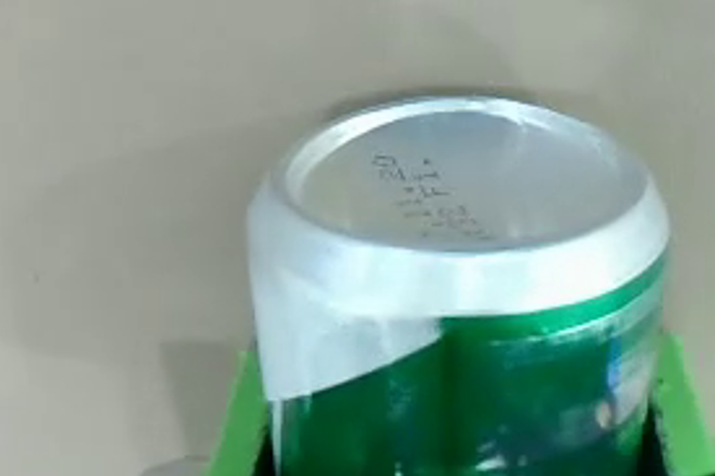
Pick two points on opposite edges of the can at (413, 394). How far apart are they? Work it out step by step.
Physical size ≈ 4.4 cm
Edges: (269, 394), (646, 394)
Size in pixels = 646 − 269 = 377 px
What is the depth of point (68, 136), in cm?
14.1
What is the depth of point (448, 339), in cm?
9.4
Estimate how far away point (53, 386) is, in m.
0.157
